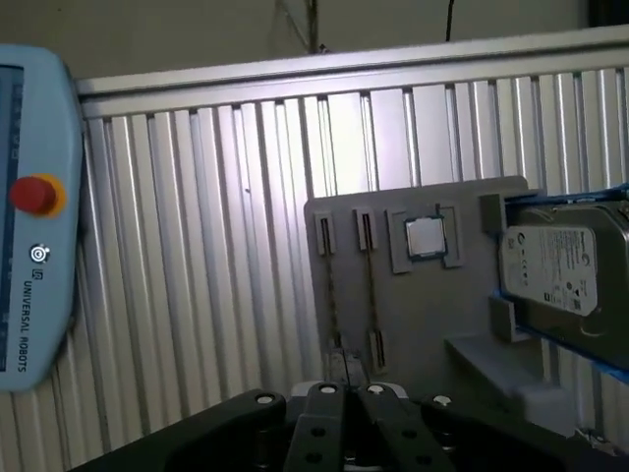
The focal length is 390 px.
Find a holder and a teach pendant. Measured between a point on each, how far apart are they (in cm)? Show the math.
Holder: at (413, 315), depth ≈ 35.7 cm
Teach pendant: at (28, 246), depth ≈ 32.6 cm
Offset across the image ≈ 33.9 cm
Depth offset = 35.7 − 32.6 = 3.1 cm
Total distance = √(offset across the image² + depth offset²) = √(33.9² + 3.1²) = 34.0 cm
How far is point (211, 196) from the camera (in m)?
0.358
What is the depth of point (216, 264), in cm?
36.2
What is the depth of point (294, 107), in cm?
35.5
